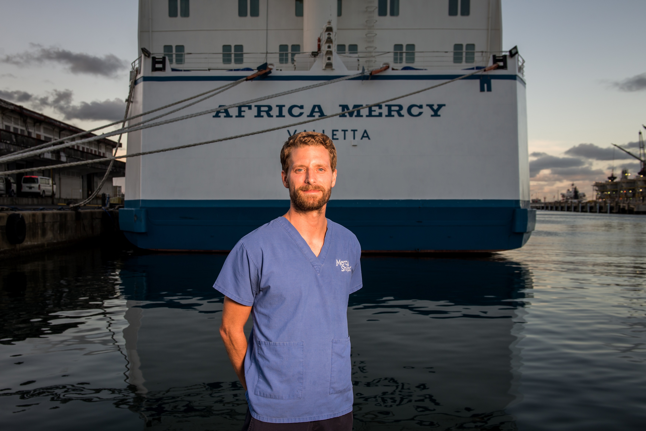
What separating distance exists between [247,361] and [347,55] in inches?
486

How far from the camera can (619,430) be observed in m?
3.29

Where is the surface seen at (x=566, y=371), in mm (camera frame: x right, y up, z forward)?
(2222, -1425, 4414)

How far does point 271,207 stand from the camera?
11.8 m

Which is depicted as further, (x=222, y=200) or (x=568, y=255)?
(x=568, y=255)

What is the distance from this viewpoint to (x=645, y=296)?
332 inches

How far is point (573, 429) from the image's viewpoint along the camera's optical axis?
3309 mm

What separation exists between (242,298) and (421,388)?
8.54 feet

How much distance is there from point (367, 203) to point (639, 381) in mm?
7994

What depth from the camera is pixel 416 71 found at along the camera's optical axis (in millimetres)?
11953

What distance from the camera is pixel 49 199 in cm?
3488

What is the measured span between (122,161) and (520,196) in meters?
54.0

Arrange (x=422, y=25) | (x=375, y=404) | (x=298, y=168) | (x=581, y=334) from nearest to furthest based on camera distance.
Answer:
(x=298, y=168)
(x=375, y=404)
(x=581, y=334)
(x=422, y=25)

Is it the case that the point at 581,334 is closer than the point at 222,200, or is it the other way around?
the point at 581,334

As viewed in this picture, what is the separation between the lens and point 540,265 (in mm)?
12906

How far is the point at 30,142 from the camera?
38062 millimetres

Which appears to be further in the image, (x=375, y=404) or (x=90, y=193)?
(x=90, y=193)

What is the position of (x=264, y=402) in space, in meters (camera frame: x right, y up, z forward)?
(-0.22, -0.70, 1.82)

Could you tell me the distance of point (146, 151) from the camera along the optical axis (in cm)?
1188

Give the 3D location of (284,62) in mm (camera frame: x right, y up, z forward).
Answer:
(-1110, 4449, 14102)

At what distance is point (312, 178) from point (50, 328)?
5291 millimetres

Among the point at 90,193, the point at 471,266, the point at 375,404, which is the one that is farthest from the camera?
the point at 90,193

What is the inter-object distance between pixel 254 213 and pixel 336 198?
2.05 m
